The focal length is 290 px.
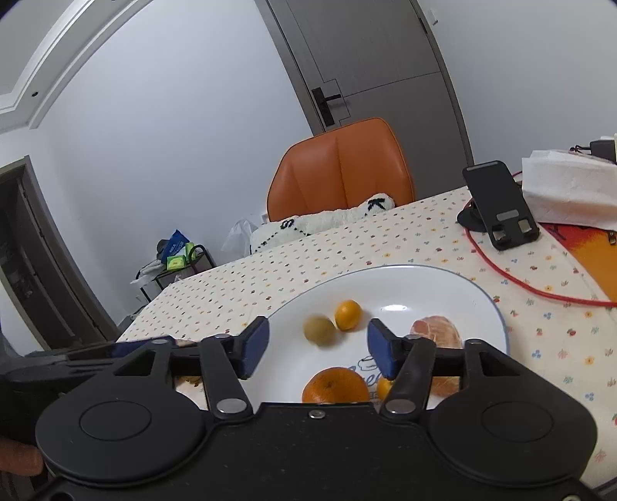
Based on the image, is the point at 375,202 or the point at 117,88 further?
the point at 117,88

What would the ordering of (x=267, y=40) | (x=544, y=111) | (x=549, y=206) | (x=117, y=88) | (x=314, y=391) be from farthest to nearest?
(x=117, y=88), (x=267, y=40), (x=544, y=111), (x=549, y=206), (x=314, y=391)

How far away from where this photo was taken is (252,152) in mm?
1663

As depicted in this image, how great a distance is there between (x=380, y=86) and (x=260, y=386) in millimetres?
1651

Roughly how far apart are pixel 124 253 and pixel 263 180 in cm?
145.7

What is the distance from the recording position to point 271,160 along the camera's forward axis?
66.05 inches

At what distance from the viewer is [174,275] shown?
1892mm

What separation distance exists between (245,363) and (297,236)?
69.9cm

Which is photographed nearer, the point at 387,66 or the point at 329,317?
the point at 329,317

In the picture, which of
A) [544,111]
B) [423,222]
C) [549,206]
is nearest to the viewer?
[549,206]

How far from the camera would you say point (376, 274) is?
263 millimetres

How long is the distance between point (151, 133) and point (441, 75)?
1906 millimetres

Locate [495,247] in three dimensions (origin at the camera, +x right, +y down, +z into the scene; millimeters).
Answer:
(195, -7, 272)

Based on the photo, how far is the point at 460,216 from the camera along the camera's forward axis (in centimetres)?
36.7

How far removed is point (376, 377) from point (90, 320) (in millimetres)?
3125

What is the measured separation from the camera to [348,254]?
40.7cm

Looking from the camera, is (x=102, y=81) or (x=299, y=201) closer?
(x=299, y=201)

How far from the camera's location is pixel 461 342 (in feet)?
0.595

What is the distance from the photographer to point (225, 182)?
69.33 inches

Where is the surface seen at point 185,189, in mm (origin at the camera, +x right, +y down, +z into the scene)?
(-907, -447, 1800)

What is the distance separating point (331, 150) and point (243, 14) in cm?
131.9

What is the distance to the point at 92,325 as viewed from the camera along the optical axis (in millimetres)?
2203

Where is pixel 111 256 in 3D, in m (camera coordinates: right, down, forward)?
(-1.867, 0.013, 2.119)
